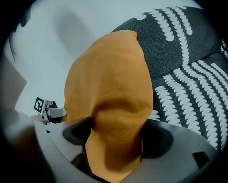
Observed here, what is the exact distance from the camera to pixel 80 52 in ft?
0.933

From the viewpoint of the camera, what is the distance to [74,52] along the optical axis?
28.2 centimetres
